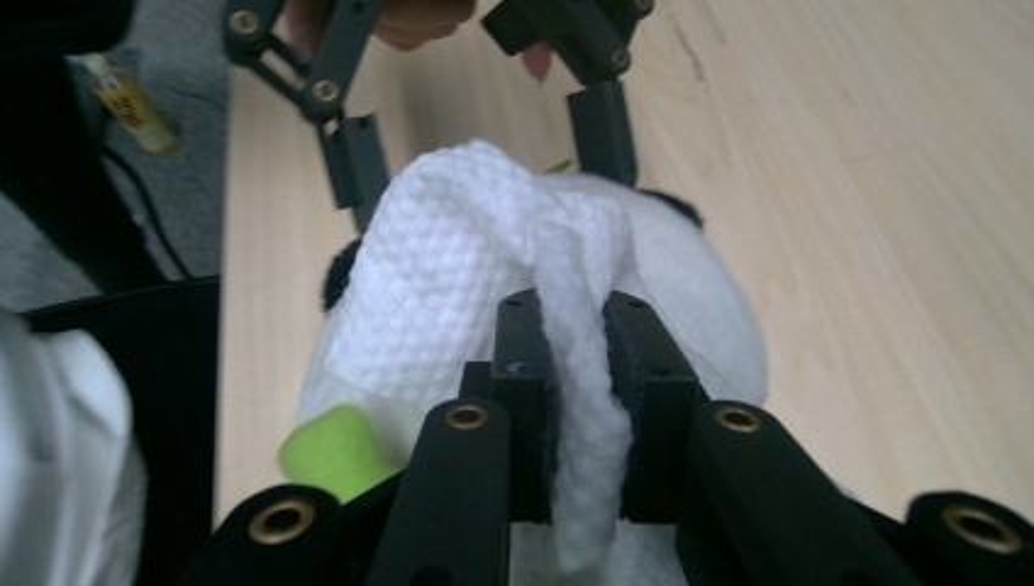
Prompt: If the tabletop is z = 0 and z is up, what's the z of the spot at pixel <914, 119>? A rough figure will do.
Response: 0 cm

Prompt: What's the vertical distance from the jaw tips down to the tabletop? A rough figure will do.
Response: 11 cm

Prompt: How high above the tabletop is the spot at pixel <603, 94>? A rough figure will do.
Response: 9 cm

